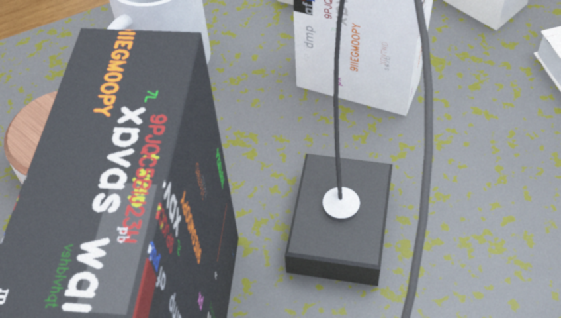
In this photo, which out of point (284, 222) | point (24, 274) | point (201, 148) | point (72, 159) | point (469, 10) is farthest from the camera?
point (469, 10)

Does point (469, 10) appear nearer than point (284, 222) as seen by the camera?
No

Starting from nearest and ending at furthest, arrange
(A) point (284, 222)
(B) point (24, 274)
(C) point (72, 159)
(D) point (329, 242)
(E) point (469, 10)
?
(B) point (24, 274) < (C) point (72, 159) < (D) point (329, 242) < (A) point (284, 222) < (E) point (469, 10)

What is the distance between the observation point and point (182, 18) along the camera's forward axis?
1.772 feet

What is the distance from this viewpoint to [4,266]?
0.883 feet

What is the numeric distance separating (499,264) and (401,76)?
151 mm

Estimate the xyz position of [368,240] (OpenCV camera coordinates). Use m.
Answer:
(0.057, 0.053, 0.462)

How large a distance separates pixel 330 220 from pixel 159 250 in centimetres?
20.5

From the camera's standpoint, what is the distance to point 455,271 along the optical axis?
47.7cm

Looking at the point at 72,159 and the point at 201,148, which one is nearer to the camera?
the point at 72,159

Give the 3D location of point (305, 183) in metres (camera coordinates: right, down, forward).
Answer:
(0.017, 0.017, 0.491)

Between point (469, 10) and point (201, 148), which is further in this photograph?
point (469, 10)

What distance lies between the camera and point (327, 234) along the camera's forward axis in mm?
466

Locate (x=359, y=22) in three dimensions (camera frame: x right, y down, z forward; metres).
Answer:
(0.055, -0.096, 0.499)

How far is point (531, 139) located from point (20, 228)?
0.393m

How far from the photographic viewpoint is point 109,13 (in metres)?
0.644

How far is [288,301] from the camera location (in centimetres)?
46.9

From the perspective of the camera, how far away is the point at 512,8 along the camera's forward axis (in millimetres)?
605

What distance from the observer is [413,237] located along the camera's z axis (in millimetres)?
493

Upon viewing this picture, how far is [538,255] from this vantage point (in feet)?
1.578

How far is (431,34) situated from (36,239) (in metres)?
0.425

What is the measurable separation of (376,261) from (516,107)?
0.635 ft

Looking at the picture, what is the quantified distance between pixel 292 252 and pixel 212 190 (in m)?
0.093
